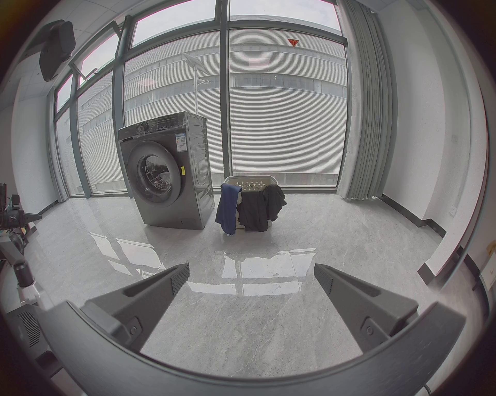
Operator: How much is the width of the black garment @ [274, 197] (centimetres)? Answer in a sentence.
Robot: Measured across, the black garment @ [274, 197] comes to 12.7 centimetres.
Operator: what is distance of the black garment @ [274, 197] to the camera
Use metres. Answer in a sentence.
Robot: The black garment @ [274, 197] lies at roughly 0.864 metres from the camera.
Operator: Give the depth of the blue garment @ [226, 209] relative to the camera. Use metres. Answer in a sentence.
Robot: Looking through the camera, the blue garment @ [226, 209] is about 0.855 metres away.
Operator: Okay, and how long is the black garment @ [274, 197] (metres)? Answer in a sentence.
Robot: Physically, the black garment @ [274, 197] is about 0.206 metres in length.
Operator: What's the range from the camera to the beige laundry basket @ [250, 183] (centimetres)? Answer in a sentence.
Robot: From the lens, the beige laundry basket @ [250, 183] is about 111.5 centimetres away.
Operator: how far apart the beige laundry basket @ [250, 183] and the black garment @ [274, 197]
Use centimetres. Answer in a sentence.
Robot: Between the beige laundry basket @ [250, 183] and the black garment @ [274, 197], the distance is 31.5 centimetres.
